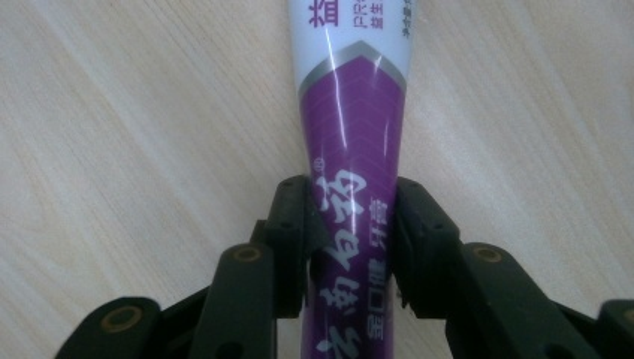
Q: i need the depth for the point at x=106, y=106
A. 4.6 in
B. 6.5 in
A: A
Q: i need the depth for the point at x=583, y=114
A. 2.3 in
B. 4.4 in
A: B
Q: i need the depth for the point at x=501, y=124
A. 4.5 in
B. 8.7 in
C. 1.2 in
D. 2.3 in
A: A
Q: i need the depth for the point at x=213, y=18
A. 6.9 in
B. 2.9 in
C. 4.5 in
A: C
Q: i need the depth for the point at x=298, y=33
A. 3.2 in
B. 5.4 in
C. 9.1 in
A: A
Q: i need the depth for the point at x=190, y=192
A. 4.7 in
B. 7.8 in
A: A
